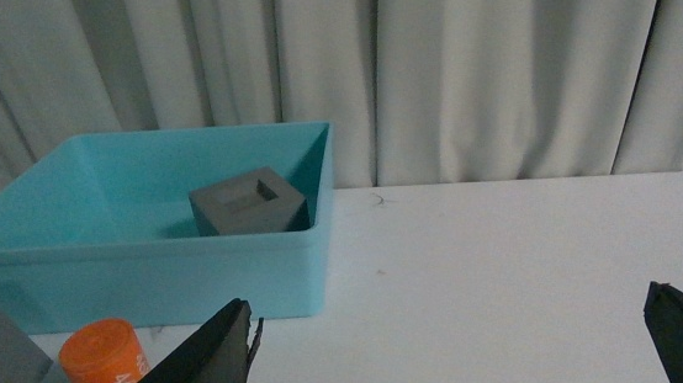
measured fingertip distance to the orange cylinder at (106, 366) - 12.1 inches
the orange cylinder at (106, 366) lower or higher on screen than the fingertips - lower
